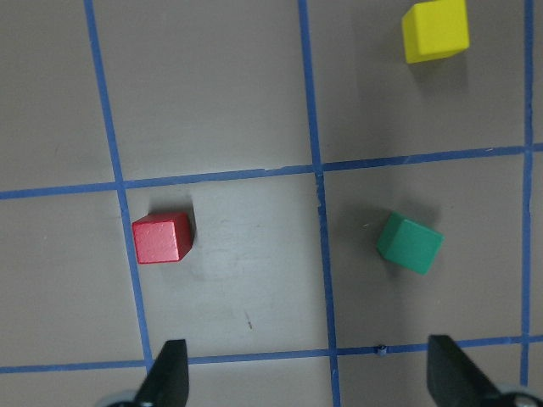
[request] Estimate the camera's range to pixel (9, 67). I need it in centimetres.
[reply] 45.5 cm
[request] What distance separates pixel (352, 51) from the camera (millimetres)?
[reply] 438 mm
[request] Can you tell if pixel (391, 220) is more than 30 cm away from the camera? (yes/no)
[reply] Yes
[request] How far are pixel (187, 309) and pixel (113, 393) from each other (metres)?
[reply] 0.163 m
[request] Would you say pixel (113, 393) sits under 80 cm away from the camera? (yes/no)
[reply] Yes
